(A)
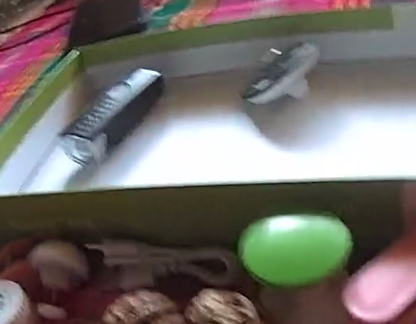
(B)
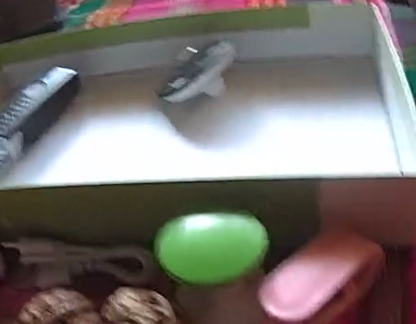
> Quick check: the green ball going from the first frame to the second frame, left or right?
left
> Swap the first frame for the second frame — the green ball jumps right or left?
left
